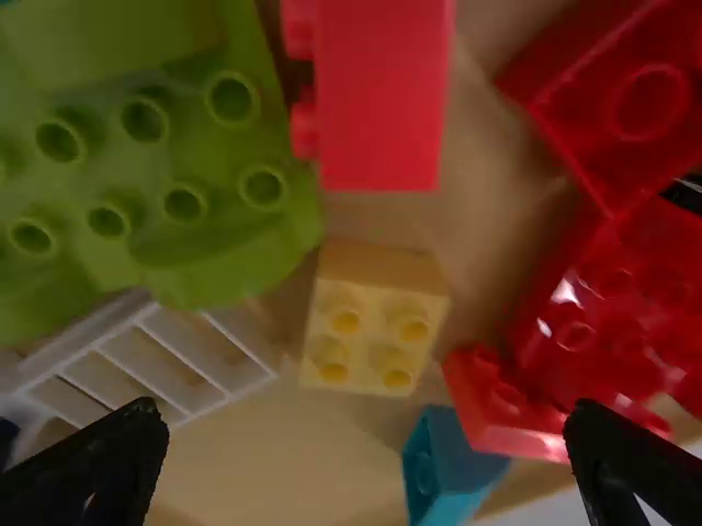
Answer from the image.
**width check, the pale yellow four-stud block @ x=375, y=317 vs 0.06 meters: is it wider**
nope

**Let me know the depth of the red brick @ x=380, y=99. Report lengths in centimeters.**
6.7 centimeters or so.

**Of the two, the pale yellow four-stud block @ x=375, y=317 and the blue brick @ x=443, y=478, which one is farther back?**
I'd go with the blue brick.

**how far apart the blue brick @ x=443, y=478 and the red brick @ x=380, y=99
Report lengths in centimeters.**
About 11.6 centimeters, straight-line.

